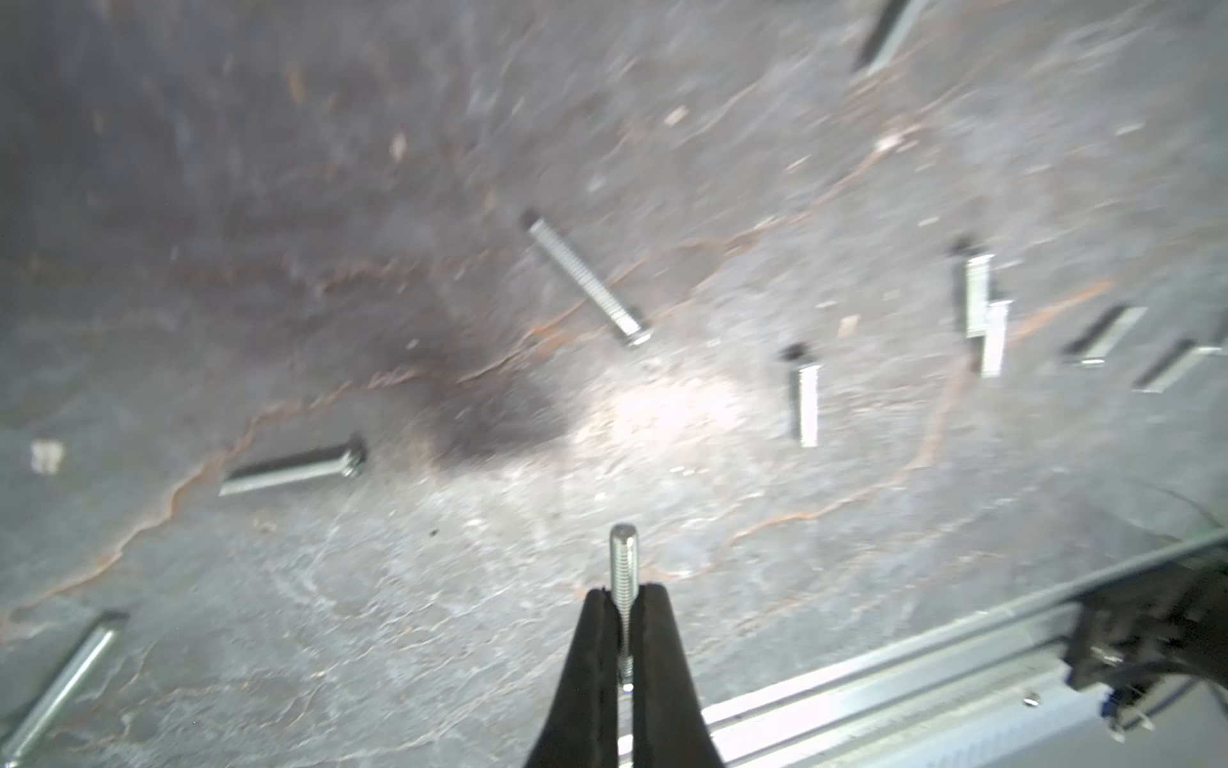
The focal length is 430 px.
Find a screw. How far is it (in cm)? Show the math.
Location: (547, 238)
Edges: (525, 217), (643, 342)
Apparent span = sqrt((643 - 525)^2 + (342 - 217)^2) = 172 px
Physical span ≈ 4.4 cm
Depth = focal length * physical span / apparent span = 430 * 4.4 / 172 = 11.0 cm
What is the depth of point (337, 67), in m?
0.09
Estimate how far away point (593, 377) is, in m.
0.13
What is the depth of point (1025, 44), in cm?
13.5
